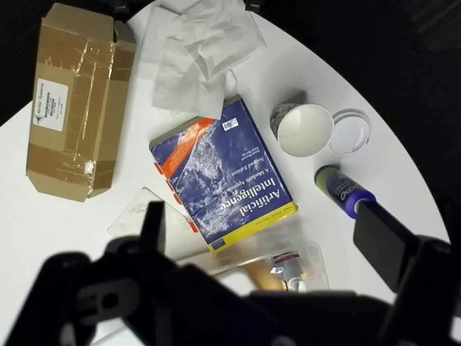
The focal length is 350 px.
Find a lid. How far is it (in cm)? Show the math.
Pixel: (351, 129)
Edge pixels: (347, 154), (354, 109)
Size in pixels = √((354 − 347)² + (154 − 109)²) = 46 px
Actual size ≈ 8.4 cm
Distance = focal length × actual size / size in pixels = 350 × 8.4 / 46 = 63.9 cm
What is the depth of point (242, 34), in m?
0.59
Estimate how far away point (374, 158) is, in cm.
69.8
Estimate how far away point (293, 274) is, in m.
0.67
